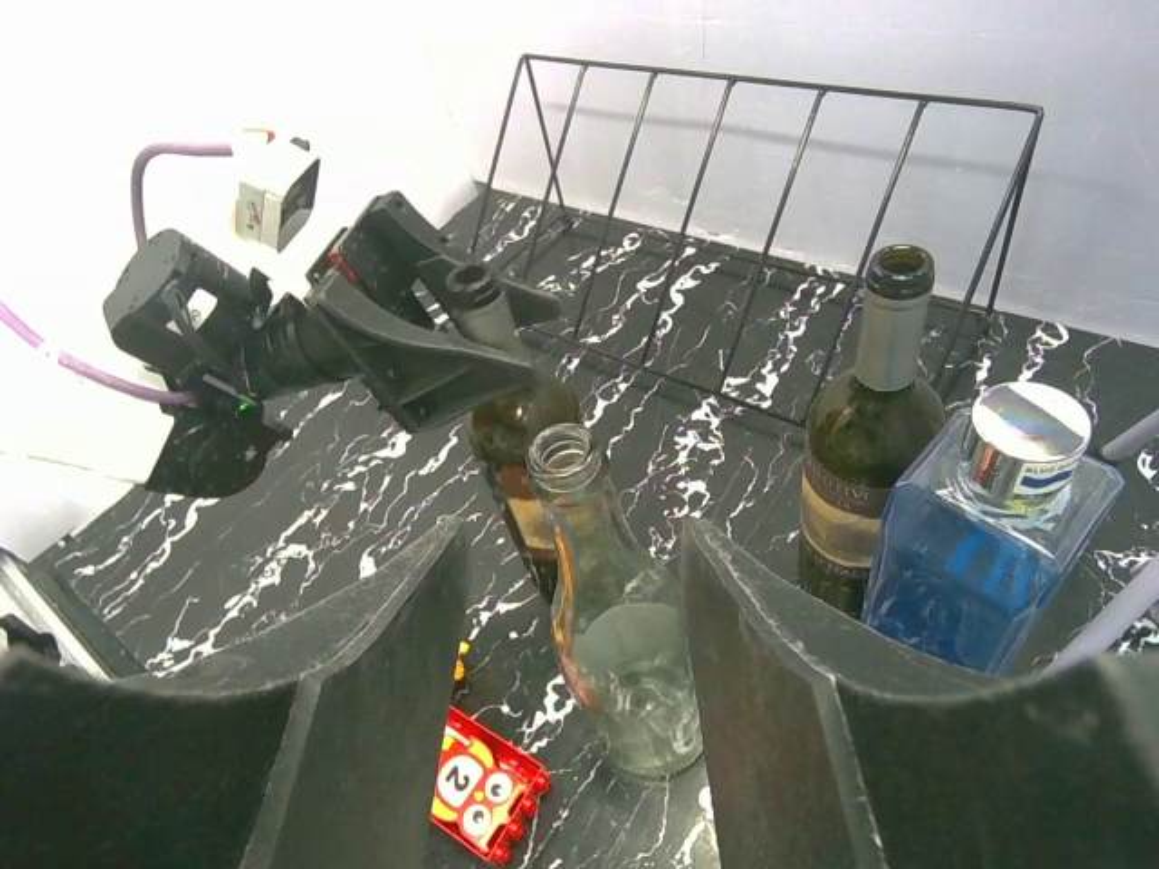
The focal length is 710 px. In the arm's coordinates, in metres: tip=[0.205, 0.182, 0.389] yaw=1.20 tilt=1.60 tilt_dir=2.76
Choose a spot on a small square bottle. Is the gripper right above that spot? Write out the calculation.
Small square bottle: pixel (991, 516)
Where the gripper would land: below the image
Gap right in the image ~ 0.123 m
Gap up in the image ~ 0.055 m
Image right, in the arm's axes = (cos(yaw), sin(yaw)) = (cos(1.20), sin(1.20)) = (0.362, 0.932)
Image up, in the arm's axes = (-sin(yaw), cos(yaw)) = (-0.932, 0.362)
Move = gap right * image right + gap up * image up = 0.123 * (0.362, 0.932) + 0.055 * (-0.932, 0.362) = (-0.007, 0.135) m
Target = tip + move = (0.205, 0.182) + (-0.007, 0.135) = (0.198, 0.317) m
Length of the move = sqrt((-0.007)**2 + 0.135**2) = 0.135 m
Lined up (within 0.02 m)? 0.135 >= 0.02, so no
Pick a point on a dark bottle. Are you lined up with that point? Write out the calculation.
Dark bottle: pixel (504, 424)
Where the gripper would land: below the image
Gap right in the image ~ -0.079 m
Gap up in the image ~ 0.204 m
Image right, in the arm's axes = (cos(yaw), sin(yaw)) = (cos(1.20), sin(1.20)) = (0.362, 0.932)
Image up, in the arm's axes = (-sin(yaw), cos(yaw)) = (-0.932, 0.362)
Move = gap right * image right + gap up * image up = -0.079 * (0.362, 0.932) + 0.204 * (-0.932, 0.362) = (-0.219, 0.000) m
Target = tip + move = (0.205, 0.182) + (-0.219, 0.000) = (-0.014, 0.182) m
Length of the move = sqrt((-0.219)**2 + 0.000**2) = 0.219 m
Lined up (within 0.02 m)? 0.219 >= 0.02, so no
